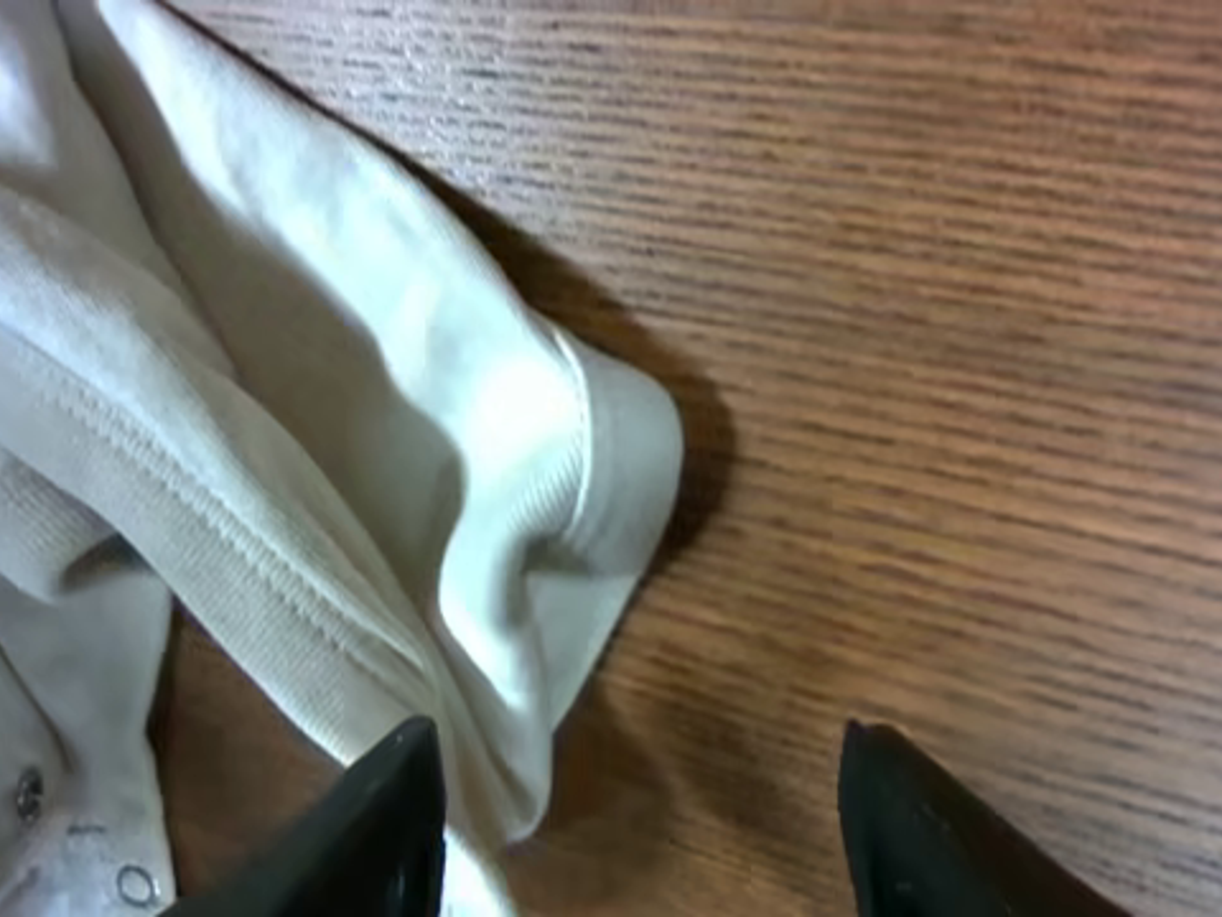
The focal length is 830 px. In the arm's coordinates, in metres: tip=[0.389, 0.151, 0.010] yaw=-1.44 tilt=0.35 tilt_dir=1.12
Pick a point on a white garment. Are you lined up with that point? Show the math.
White garment: at (238, 360)
Where the gripper would land: (706, 671)
Gap right in the picture ≈ -0.073 m
Gap up in the picture ≈ 0.040 m
Picture right, in the arm's axes = (cos(yaw), sin(yaw)) = (cos(-1.44), sin(-1.44)) = (0.130, -0.991)
Picture up, in the arm's axes = (-sin(yaw), cos(yaw)) = (0.991, 0.130)
Move = gap right × picture right + gap up × picture up = -0.073 × (0.130, -0.991) + 0.040 × (0.991, 0.130) = (0.030, 0.078) m
Target = tip + move = (0.389, 0.151) + (0.030, 0.078) = (0.419, 0.229) m
Distance to move = √(0.030² + 0.078²) = 0.084 m
Lined up (within 0.02 m)? 0.084 ≥ 0.02, so no
